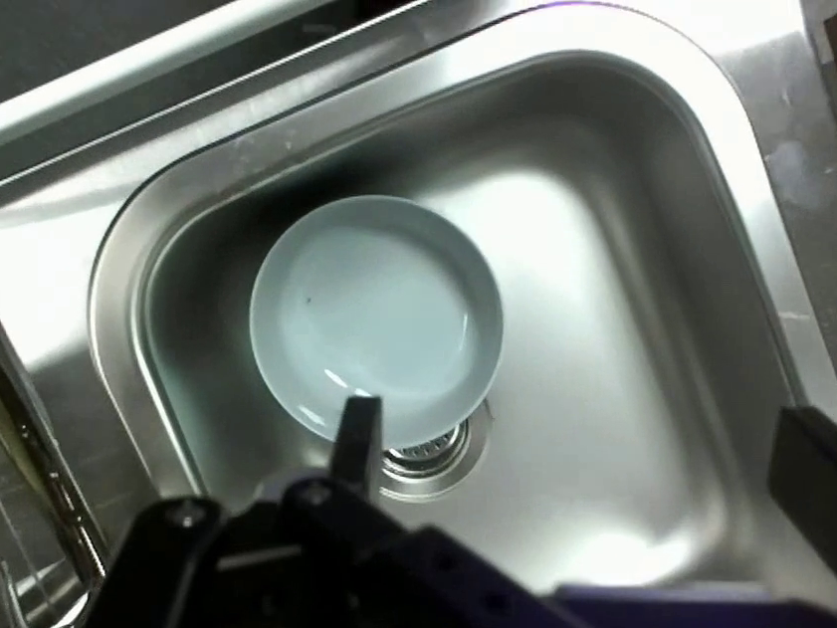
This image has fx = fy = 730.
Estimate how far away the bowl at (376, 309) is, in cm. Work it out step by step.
True span ≈ 18.0 cm
Edges: (254, 288), (499, 357)
Apparent span = √((499 - 254)² + (357 - 288)²) = 255 px
Depth = focal length × true span / apparent span = 730 × 18.0 / 255 = 51.5 cm
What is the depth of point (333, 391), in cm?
55.3
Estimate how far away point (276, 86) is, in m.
0.393
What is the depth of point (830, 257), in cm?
41.1
